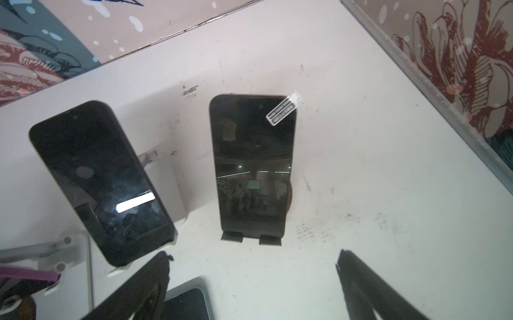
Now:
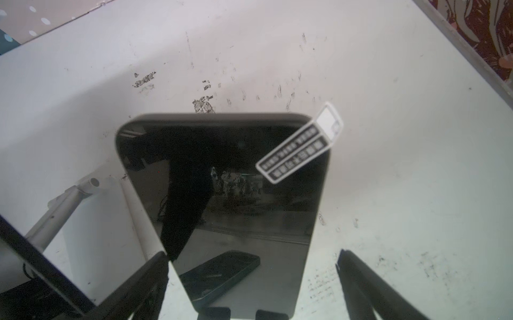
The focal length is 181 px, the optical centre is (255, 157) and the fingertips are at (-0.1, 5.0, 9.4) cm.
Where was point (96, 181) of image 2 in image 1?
[156, 152]
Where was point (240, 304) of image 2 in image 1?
[250, 230]
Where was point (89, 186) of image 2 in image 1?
[152, 154]
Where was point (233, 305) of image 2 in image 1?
[245, 231]
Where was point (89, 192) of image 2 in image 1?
[152, 159]
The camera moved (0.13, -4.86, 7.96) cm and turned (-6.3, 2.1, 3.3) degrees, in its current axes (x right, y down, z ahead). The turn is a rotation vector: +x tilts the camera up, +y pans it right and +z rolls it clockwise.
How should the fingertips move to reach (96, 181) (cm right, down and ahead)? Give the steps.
Same point in image 1: (156, 152)
Lens distortion: small
Without the rotation = (156, 152) rotated by (6.3, -2.1, -3.3) degrees = (146, 138)
Disparity in x = 146 - 96 = 50 px
Pixels from centre = 146 - 255 = -109 px
Depth = (focal length × move right - pixels from centre × move ahead) / disparity = (181 × 0.13 - (-109) × 7.96) / 50 = (23.53 - (-867.64)) / 50 = 891.17 / 50 = 17.8 cm
Right of the camera ≈ -15.8 cm
Down from the camera ≈ 2.2 cm
From the fingertips = (right, down, depth) - fingertips = (-15.8, 2.2, 17.8) - (-0.1, 5.0, 9.4) = (-15.7, -2.8, 8.4) cm
Between the fingers? no
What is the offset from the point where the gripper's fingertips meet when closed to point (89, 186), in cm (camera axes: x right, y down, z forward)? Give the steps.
Same point in image 1: (152, 154)
Lens distortion: small
Without the rotation = (152, 154) rotated by (6.3, -2.1, -3.3) degrees = (142, 140)
Disparity in x = 142 - 89 = 53 px
Pixels from centre = 142 - 255 = -113 px
Depth = (focal length × move right - pixels from centre × move ahead) / disparity = (181 × 0.13 - (-113) × 7.96) / 53 = (23.53 - (-899.48)) / 53 = 923.01 / 53 = 17.4 cm
Right of the camera ≈ -16.1 cm
Down from the camera ≈ 2.6 cm
From the fingertips = (right, down, depth) - fingertips = (-16.1, 2.6, 17.4) - (-0.1, 5.0, 9.4) = (-16.0, -2.4, 8.0) cm
Between the fingers? no
